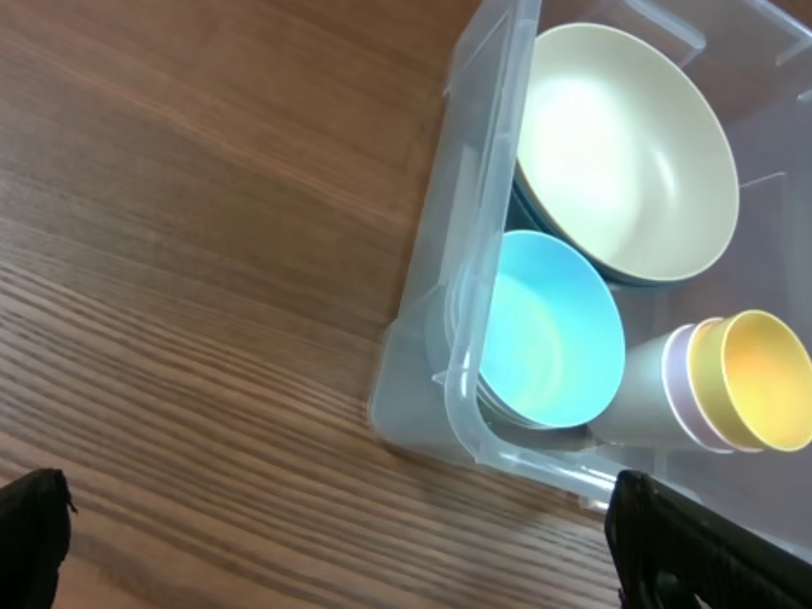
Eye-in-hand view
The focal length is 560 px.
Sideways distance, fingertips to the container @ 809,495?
right by 27.5 cm

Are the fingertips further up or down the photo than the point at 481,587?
up

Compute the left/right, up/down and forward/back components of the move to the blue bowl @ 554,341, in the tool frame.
right by 14.2 cm, down by 11.7 cm, forward by 25.2 cm

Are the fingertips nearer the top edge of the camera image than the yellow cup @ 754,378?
no

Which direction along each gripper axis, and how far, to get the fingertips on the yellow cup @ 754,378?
right by 23.2 cm, down by 10.5 cm, forward by 19.1 cm

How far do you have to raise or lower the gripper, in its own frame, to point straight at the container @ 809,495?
down by 17.5 cm

